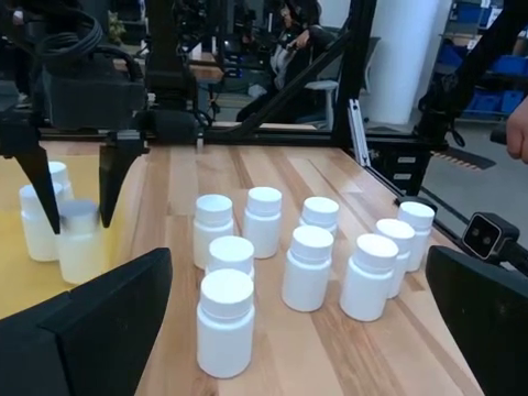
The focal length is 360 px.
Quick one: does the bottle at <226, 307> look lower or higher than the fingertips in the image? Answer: lower
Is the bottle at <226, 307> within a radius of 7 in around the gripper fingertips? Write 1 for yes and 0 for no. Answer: 1
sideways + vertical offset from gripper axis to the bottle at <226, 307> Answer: left 1.5 in; down 3.4 in
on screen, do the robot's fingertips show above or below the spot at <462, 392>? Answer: above
